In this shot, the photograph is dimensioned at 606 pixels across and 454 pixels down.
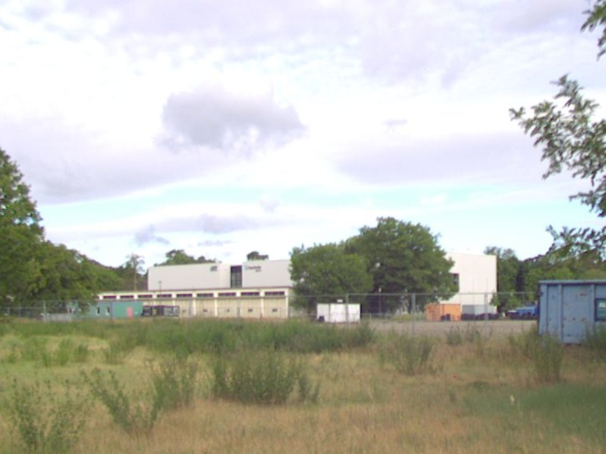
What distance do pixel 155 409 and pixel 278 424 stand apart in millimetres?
2345

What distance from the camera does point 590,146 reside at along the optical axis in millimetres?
9529

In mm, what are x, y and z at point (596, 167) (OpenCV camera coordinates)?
(3311, -638, 9535)

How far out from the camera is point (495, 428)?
9220mm

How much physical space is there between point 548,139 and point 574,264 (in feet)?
7.19

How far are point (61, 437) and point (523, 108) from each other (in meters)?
6.54

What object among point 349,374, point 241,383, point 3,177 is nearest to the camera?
point 241,383

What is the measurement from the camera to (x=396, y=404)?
472 inches

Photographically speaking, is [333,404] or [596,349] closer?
[333,404]

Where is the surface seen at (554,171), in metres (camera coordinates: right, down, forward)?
(2.99, -0.64, 10.05)

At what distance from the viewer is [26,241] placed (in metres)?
55.0

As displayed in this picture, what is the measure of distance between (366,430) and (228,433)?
1607 mm

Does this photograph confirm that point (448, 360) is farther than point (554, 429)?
Yes

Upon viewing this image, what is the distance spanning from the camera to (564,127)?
991cm

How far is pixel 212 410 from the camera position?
37.9 feet

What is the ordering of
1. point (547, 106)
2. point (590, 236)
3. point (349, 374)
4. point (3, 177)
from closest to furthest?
1. point (590, 236)
2. point (547, 106)
3. point (349, 374)
4. point (3, 177)

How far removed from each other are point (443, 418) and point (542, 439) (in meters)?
1.82

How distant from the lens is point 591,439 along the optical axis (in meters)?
8.11

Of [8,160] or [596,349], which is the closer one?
[596,349]

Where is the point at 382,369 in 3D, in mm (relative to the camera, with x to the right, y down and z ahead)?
(1629, 2807, 16901)

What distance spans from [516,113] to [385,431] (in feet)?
12.5

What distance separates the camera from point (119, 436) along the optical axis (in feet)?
32.7

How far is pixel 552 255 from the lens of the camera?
27.6 feet
